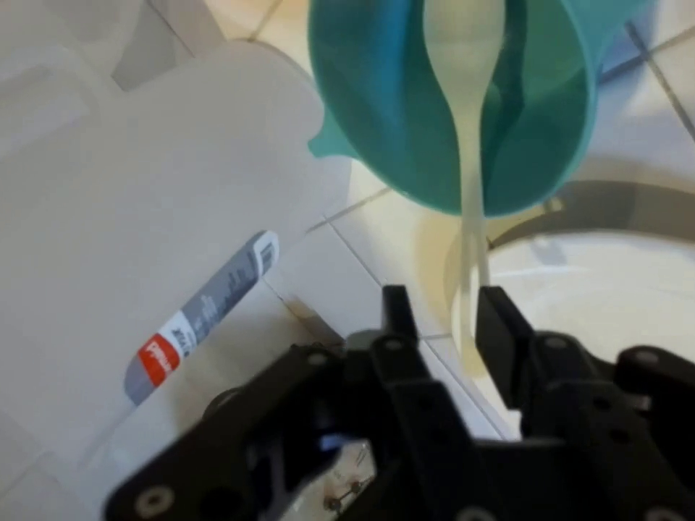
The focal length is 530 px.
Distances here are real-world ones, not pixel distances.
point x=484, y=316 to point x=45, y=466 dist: 36 cm
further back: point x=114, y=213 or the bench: bench not found
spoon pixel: x=471, y=155
